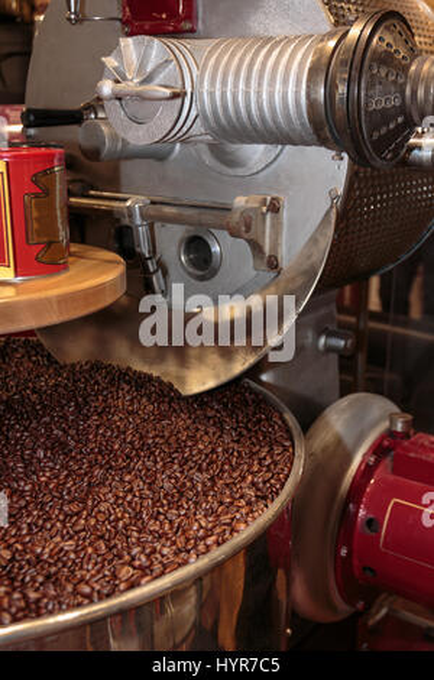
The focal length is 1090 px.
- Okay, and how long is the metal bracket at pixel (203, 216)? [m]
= 0.32
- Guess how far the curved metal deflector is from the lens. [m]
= 1.77
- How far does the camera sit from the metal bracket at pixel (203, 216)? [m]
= 1.60
